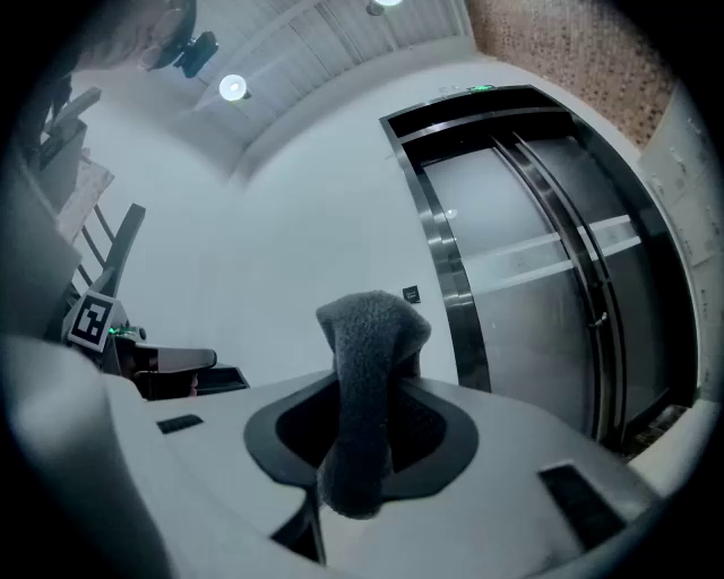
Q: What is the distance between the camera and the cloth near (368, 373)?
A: 80 millimetres
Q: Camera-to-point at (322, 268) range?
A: 1151 millimetres
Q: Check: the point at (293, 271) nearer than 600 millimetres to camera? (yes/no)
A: no
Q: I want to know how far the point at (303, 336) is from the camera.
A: 1079 millimetres
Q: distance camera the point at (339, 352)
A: 84 millimetres
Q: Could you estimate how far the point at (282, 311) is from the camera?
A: 1228 millimetres
